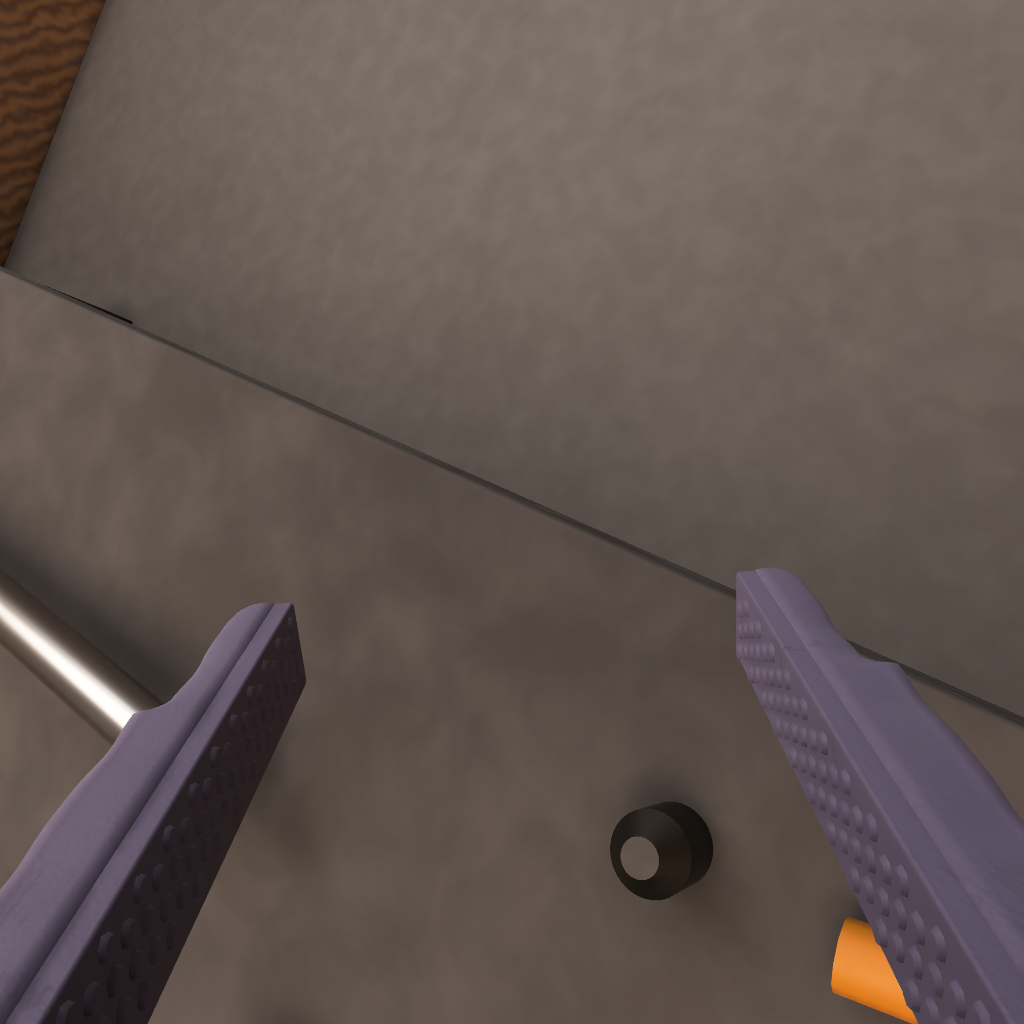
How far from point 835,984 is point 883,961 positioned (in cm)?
1.5

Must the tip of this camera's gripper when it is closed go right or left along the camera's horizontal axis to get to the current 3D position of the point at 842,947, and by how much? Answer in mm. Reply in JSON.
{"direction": "right", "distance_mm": 88}

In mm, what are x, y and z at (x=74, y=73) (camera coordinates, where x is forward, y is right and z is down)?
(2038, -992, -994)

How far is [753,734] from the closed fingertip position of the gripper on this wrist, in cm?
14.3

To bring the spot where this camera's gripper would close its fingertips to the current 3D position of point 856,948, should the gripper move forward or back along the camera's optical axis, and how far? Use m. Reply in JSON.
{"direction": "forward", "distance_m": 0.072}

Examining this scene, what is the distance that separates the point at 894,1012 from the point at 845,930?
2.2 cm

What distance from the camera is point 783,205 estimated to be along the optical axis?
1.131m

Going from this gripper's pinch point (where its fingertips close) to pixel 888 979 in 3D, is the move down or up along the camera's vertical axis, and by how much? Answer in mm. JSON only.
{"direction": "down", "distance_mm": 100}

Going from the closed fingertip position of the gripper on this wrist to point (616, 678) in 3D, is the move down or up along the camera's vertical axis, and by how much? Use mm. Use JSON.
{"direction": "down", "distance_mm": 35}

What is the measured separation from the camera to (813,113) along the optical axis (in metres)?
1.131

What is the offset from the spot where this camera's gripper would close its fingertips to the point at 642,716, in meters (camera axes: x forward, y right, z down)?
(0.132, 0.043, 0.047)

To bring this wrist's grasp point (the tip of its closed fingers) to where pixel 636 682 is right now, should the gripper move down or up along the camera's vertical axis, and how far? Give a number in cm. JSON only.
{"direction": "down", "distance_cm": 3.6}

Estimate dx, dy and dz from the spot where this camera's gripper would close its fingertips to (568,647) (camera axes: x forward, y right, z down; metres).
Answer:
(0.150, 0.019, 0.026)

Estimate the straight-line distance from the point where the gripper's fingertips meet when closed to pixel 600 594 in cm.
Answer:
15.0

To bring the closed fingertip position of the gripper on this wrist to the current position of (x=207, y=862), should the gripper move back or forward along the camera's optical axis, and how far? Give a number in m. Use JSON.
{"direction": "back", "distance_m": 0.049}

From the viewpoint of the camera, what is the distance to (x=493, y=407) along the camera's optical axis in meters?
1.305

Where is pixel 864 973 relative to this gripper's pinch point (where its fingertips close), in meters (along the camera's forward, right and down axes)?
(0.069, 0.092, 0.100)

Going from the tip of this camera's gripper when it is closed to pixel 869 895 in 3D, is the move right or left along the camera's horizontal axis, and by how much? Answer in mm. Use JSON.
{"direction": "right", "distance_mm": 39}

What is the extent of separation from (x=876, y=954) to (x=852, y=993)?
1.3 centimetres

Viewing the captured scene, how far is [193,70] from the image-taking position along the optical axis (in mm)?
1819
